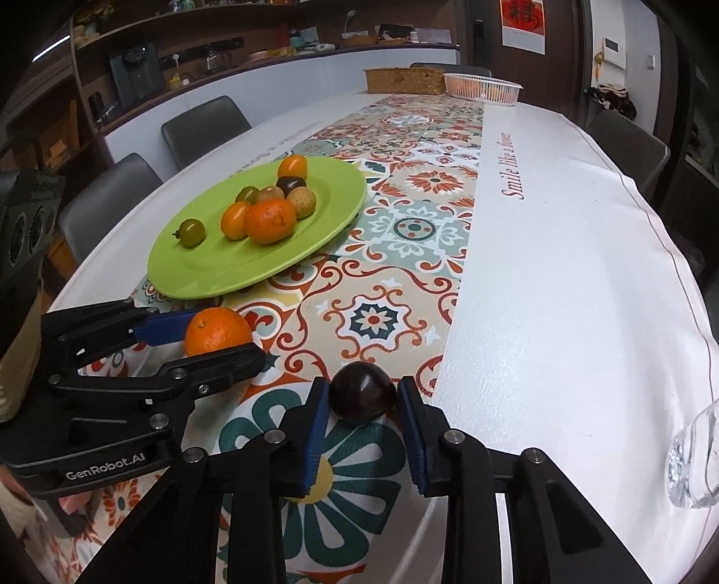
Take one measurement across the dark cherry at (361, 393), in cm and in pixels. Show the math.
Physical size ≈ 2.6 cm
Edge pixels: (345, 365), (375, 418)
Apparent size = √((375 - 345)² + (418 - 365)²) = 61 px
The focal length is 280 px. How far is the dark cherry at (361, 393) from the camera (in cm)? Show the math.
Distance = focal length × physical size / apparent size = 280 × 2.6 / 61 = 11.9 cm
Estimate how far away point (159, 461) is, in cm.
6.2
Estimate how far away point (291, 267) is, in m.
0.195
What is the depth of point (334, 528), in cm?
9.1
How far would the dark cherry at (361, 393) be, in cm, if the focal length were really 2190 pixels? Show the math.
Distance = focal length × physical size / apparent size = 2190 × 2.6 / 61 = 93.3 cm
